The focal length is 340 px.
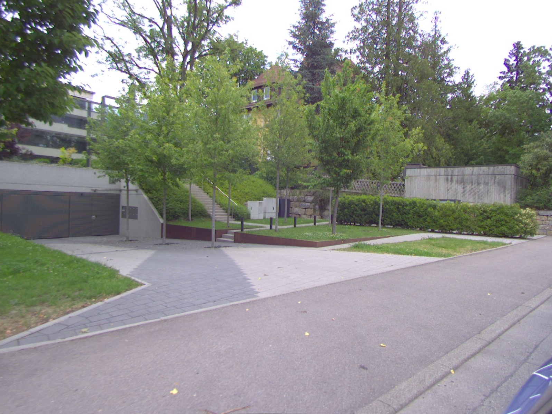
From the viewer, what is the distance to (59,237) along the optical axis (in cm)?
1795

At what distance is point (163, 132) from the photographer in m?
13.8

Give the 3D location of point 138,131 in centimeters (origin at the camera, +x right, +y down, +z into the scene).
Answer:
(-546, -289, 1342)

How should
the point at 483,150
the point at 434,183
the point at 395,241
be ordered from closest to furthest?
the point at 395,241, the point at 434,183, the point at 483,150

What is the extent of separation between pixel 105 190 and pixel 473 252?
18.6 meters

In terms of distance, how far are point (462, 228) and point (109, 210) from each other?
1906 centimetres

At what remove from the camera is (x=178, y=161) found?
39.8 ft

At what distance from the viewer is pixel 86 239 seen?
55.0 feet

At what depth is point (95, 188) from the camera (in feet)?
62.8

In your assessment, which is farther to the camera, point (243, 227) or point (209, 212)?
point (209, 212)

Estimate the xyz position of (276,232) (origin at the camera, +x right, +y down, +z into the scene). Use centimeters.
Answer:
(1, 98, 1396)

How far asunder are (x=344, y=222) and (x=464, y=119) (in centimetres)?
2753

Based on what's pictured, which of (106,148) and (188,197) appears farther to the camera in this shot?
(188,197)

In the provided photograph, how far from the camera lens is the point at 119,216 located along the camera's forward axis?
20439 mm

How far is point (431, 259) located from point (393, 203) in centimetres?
1029

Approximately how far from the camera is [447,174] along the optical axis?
20499mm

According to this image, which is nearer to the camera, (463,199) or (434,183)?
(463,199)

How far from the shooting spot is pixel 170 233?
56.1ft

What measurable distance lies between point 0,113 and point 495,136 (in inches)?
1833

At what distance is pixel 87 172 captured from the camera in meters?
18.9

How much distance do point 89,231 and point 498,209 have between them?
20858 mm

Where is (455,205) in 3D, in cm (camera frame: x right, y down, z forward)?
(867, -7, 1669)

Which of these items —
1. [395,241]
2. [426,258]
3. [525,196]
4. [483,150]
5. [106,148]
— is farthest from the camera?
[483,150]
